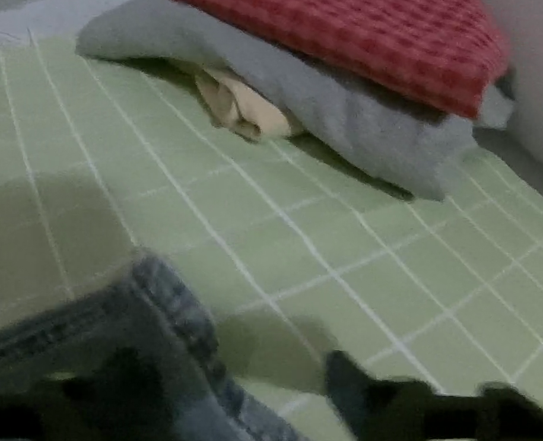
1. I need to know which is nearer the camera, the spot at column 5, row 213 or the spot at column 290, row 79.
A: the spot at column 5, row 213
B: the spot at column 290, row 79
A
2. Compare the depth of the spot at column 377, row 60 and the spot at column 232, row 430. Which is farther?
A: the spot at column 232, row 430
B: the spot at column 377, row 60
B
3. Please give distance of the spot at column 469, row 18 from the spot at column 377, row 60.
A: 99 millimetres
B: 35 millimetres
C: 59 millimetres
A
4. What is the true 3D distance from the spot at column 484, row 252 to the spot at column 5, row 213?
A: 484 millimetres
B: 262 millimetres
B
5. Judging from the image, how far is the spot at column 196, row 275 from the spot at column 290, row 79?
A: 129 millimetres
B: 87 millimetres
A
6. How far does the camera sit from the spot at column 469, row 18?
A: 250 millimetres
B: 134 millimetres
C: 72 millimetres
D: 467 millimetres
A
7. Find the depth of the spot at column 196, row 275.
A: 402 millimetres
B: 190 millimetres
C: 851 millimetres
B
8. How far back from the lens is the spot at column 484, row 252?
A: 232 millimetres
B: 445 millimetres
A
